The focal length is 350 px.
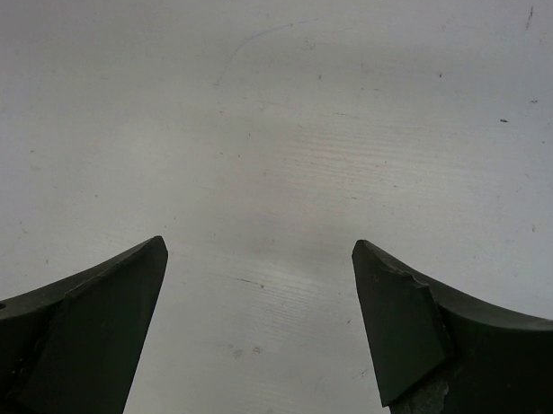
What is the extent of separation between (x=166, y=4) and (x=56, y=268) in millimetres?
232

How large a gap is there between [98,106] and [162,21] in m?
0.09

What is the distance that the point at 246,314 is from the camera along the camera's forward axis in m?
0.26

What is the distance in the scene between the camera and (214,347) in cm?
26.7

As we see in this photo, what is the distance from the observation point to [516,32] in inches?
9.15

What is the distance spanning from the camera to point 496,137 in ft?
0.77

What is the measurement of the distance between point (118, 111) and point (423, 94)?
231mm

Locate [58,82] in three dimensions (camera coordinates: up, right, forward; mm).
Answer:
(104, -181, 289)

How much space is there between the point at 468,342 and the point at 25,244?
1.109ft

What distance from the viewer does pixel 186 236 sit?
0.887 feet

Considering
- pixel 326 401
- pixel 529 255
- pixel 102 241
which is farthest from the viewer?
pixel 102 241

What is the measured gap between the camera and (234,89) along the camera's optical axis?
0.26m

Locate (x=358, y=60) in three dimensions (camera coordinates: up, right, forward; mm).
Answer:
(104, 58, 249)

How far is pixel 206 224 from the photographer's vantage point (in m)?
0.27

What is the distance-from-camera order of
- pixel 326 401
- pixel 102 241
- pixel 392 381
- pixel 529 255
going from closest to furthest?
pixel 392 381
pixel 529 255
pixel 326 401
pixel 102 241

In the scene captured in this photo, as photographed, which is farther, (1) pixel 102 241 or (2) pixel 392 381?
(1) pixel 102 241

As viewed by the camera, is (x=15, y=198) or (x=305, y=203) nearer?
(x=305, y=203)

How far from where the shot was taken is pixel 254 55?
262 mm

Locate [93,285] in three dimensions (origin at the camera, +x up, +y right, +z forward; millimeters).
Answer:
(-21, -49, 93)

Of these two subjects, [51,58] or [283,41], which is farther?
[51,58]

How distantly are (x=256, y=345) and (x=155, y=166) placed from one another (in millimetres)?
158

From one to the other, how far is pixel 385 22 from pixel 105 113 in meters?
0.22

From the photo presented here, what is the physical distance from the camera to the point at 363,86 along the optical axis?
249 mm
